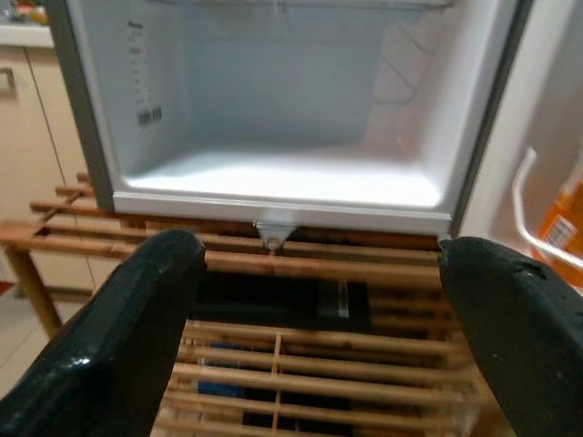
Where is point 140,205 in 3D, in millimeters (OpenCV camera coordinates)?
(-167, -10, 414)

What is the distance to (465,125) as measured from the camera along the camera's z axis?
1.107 ft

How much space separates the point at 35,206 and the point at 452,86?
501mm

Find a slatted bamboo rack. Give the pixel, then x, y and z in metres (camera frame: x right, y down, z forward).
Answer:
(301, 365), at (0.016, 0.194, 0.466)

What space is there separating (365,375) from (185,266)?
0.448 meters

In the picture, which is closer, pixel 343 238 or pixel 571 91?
pixel 571 91

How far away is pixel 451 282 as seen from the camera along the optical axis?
96 millimetres

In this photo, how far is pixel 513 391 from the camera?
0.073m

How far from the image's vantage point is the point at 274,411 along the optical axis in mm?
611

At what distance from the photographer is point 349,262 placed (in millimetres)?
367

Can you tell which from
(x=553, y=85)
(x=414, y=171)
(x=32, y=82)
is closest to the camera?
(x=553, y=85)

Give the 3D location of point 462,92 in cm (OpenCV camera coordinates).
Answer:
(16.7, -11.6, 34.8)

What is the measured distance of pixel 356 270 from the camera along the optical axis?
0.346 metres

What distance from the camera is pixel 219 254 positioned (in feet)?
1.203

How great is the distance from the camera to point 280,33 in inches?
19.54

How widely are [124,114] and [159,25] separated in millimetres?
133

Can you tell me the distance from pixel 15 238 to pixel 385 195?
0.396 m

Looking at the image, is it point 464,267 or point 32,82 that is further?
point 32,82
